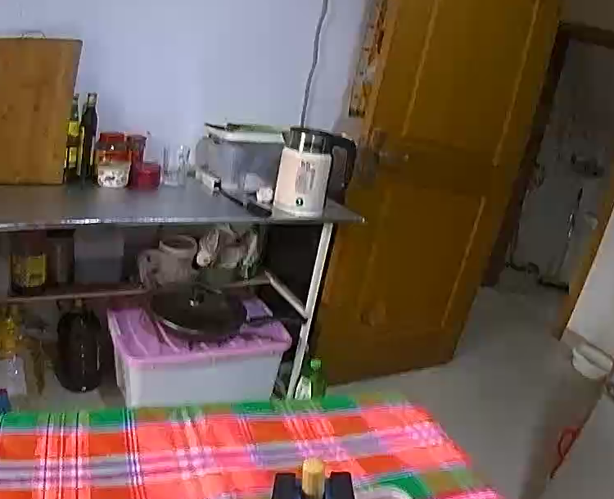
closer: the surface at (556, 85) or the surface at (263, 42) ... the surface at (263, 42)
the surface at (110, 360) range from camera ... 1.6 metres
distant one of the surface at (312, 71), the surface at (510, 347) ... the surface at (510, 347)
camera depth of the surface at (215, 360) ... 1.4 metres
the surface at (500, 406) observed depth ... 2.0 metres
